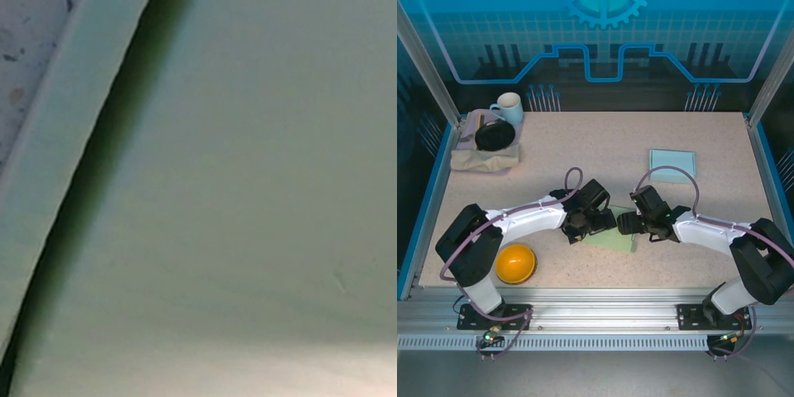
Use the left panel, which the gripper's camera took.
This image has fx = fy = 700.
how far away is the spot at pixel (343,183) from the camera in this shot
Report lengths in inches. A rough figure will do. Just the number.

4

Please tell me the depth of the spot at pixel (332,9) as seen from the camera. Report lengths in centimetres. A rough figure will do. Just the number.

9

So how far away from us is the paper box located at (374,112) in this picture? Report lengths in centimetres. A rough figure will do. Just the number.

9

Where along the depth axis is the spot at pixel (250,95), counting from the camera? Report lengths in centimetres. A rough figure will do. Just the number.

9

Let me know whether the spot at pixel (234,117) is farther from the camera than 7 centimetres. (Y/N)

Y.

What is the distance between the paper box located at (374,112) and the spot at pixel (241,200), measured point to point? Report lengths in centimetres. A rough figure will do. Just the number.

2

